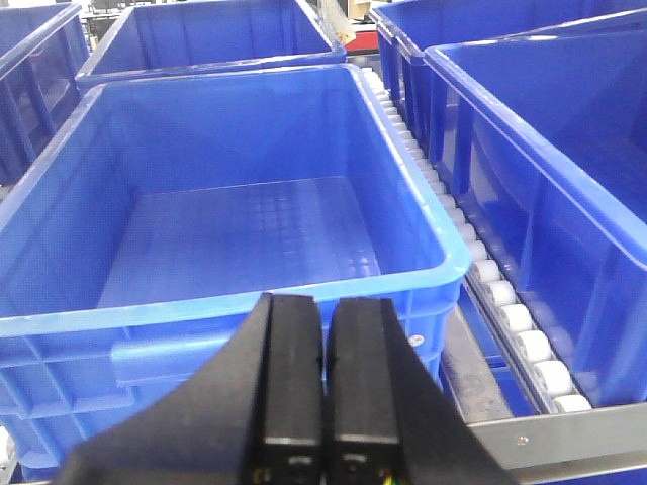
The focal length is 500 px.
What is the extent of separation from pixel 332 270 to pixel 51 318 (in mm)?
312

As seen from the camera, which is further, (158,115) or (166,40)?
(166,40)

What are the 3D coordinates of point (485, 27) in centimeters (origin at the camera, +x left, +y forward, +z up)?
(-34.7, 99.9, 38.3)

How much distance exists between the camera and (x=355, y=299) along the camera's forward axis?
12.3 centimetres

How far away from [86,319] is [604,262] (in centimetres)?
33.0

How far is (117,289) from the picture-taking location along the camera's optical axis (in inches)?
20.80

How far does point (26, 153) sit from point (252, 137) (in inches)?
13.94

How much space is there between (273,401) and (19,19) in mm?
1188

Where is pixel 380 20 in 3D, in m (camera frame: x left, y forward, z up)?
(-0.122, 0.883, 0.351)

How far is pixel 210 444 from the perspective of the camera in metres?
0.068

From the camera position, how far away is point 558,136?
30.25 inches

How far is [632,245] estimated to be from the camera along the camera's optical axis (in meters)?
0.307

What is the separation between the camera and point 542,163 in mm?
401

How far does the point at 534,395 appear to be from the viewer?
0.425 m

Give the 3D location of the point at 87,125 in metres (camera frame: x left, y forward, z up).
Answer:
(0.237, 0.532, 0.100)

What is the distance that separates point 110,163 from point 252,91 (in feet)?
0.627

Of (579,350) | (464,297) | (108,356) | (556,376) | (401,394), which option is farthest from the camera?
(464,297)

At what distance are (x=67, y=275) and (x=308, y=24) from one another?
23.32 inches

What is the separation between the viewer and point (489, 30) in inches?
39.44

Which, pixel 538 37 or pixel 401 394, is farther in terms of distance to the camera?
pixel 538 37

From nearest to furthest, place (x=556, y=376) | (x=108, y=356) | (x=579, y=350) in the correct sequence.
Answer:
(x=108, y=356)
(x=579, y=350)
(x=556, y=376)

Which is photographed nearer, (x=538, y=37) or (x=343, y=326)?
(x=343, y=326)

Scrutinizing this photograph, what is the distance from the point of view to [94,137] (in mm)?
548
